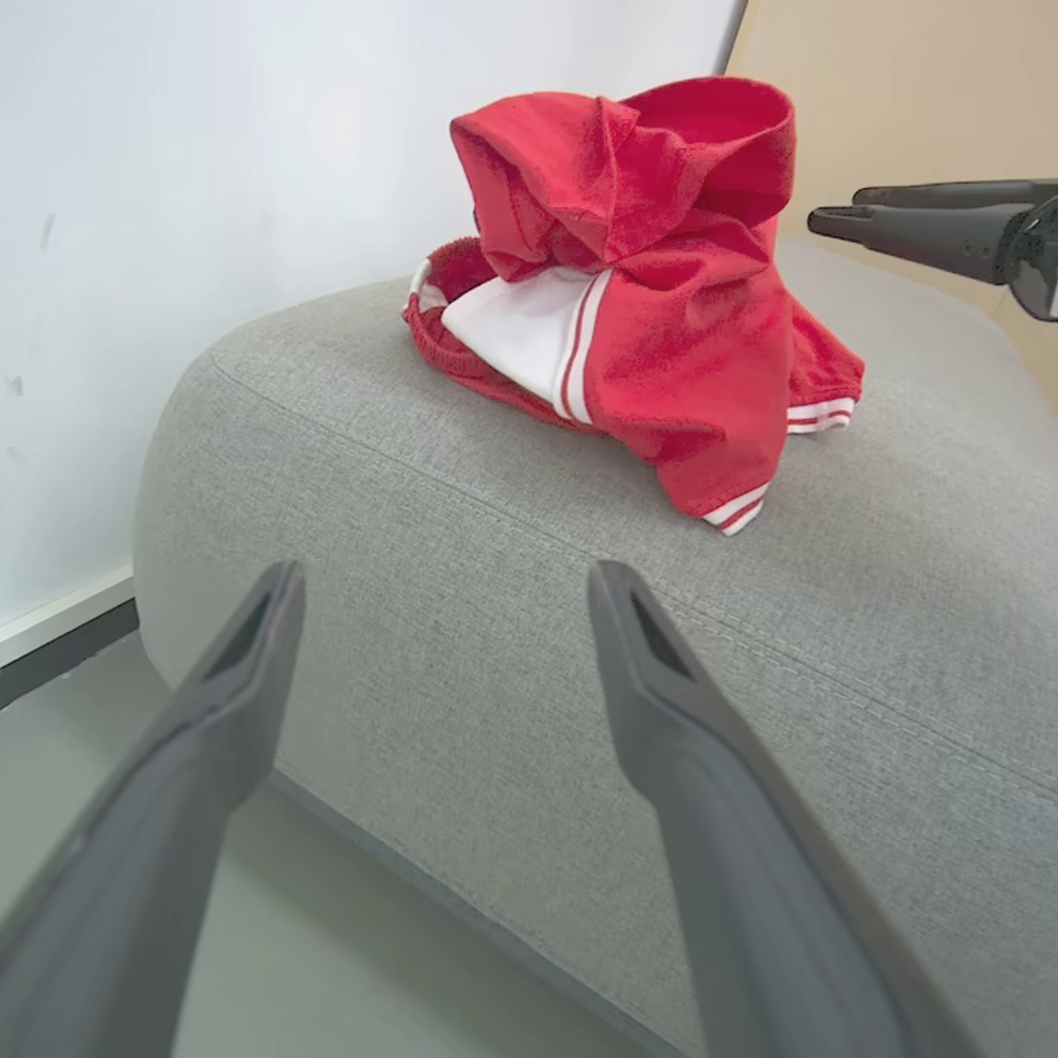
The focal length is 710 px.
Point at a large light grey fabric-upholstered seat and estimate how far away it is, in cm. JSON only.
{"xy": [822, 663], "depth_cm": 28.0}
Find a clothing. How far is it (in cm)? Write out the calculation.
Position in the image: (660, 338)
Endpoints: (563, 422), (760, 82)
Size in pixels = sqrt((760 - 563)**2 + (422 - 82)**2) = 393 px
True size ~ 16.5 cm
Depth = focal length * true size / size in pixels = 710 * 16.5 / 393 = 29.8 cm
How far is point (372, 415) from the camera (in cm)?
34.9
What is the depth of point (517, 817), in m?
0.337
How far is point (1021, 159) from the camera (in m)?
1.111
